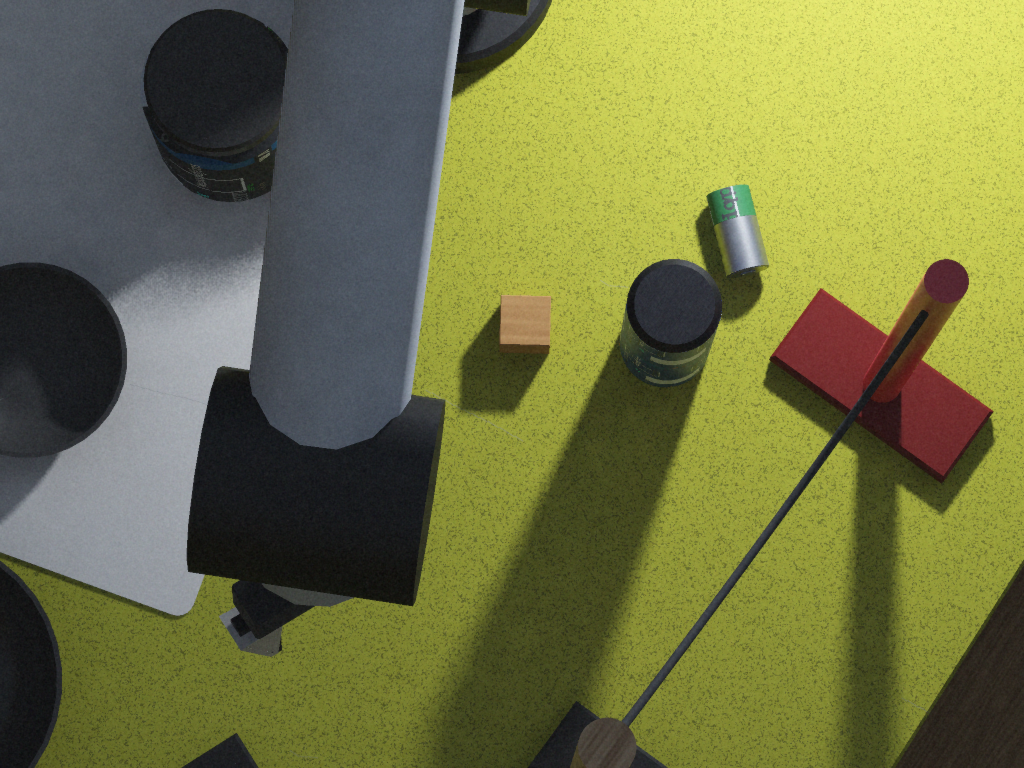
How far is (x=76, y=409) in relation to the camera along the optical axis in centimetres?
231.3

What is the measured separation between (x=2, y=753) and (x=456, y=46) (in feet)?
2.18

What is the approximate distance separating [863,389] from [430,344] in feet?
0.84

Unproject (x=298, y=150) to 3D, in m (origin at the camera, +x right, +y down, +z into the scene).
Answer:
(-0.096, -0.105, 1.783)

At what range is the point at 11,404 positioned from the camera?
91.19 inches

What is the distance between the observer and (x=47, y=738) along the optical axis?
7.379ft

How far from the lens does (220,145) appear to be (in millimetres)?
2212

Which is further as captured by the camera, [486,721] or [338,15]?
[486,721]

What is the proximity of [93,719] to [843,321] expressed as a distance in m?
0.49

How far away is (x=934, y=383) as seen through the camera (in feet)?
7.58

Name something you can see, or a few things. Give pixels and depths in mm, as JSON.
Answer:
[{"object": "cube", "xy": [525, 324], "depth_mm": 2301}, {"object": "can", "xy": [670, 322], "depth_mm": 2195}]

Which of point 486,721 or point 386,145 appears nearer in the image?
point 386,145

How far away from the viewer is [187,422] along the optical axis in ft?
7.61

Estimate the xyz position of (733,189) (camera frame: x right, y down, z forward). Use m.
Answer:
(0.129, -0.114, 2.317)

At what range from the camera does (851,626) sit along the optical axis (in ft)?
7.56

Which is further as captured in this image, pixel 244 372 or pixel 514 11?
pixel 514 11

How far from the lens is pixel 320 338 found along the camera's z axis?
5.905 feet

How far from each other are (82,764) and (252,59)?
42.0cm
